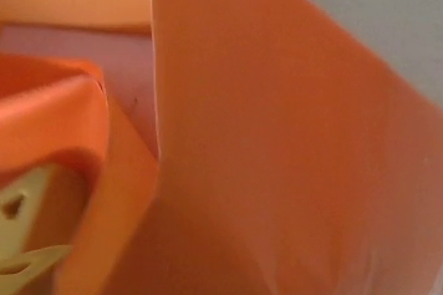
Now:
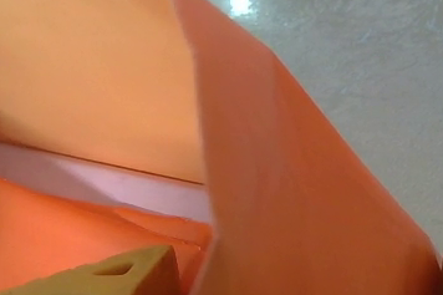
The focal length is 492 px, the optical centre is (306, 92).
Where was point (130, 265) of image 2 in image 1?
on the gripper
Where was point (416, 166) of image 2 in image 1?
[412, 11]
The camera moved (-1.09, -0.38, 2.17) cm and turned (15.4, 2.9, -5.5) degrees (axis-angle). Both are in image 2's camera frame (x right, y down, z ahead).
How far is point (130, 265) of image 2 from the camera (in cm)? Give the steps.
In image 1: it moves with the camera, so can't triangulate
Depth ≈ 8.3 cm
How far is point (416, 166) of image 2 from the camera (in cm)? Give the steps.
In image 1: (412, 11)
Lens distortion: small
Without the rotation = (412, 11) rotated by (-15.4, -2.9, 5.5) degrees = (386, 153)
Disparity in x = 386 − 416 = -30 px
Pixels from centre = 386 − 306 = 80 px
Depth = (focal length × move right − pixels from centre × move ahead) / disparity = (492 × (-1.09) − 80 × 2.17) / (-30) = (-536.28 − 173.6) / (-30) = -709.88 / (-30) = 23.7 cm
